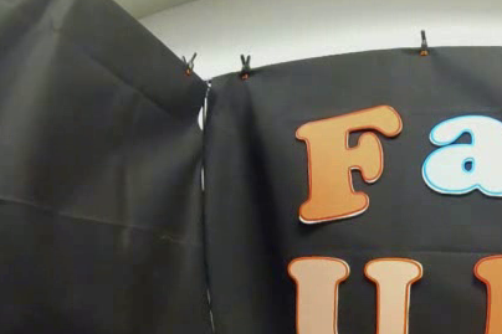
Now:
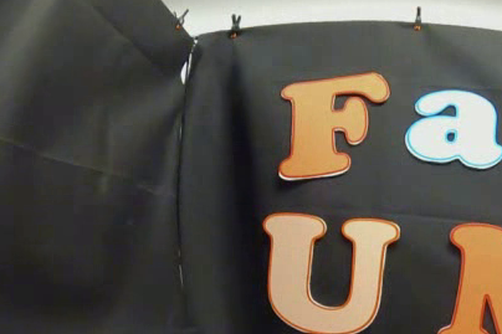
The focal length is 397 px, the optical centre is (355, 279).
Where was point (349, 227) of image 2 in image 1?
[372, 268]
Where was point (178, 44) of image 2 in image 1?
[190, 89]
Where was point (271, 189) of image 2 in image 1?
[294, 233]
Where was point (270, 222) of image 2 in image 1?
[294, 267]
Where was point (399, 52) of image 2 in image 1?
[409, 81]
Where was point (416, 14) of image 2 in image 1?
[422, 38]
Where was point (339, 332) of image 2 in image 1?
out of view
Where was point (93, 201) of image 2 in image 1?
[116, 253]
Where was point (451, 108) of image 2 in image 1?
[466, 135]
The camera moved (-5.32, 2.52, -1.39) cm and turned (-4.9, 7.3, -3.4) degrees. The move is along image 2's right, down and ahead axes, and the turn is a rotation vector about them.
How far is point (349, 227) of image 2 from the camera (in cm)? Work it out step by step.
Match in image 1: (372, 268)
Lens distortion: too large to triangulate
Estimated depth ≈ 88.1 cm
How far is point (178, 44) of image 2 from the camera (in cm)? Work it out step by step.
Match in image 1: (190, 89)
Lens distortion: too large to triangulate
Estimated depth ≈ 88.7 cm
